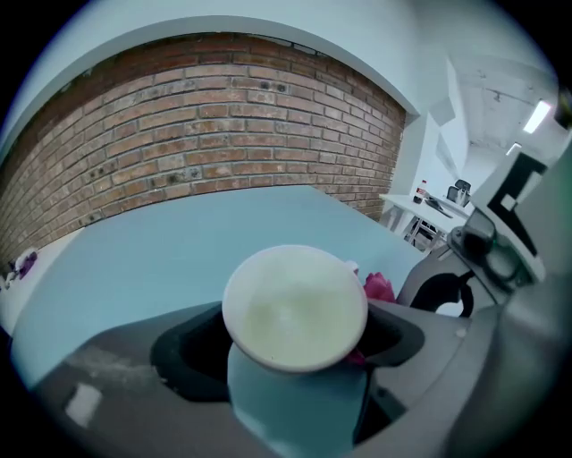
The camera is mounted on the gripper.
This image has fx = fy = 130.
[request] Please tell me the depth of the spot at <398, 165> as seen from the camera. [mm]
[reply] 795 millimetres
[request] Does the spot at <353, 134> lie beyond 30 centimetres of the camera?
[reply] Yes
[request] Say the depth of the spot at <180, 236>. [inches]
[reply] 9.9 inches
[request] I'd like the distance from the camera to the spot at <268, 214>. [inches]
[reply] 14.2 inches
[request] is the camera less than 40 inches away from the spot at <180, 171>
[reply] Yes
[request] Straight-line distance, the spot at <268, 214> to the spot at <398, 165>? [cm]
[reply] 108.8 centimetres
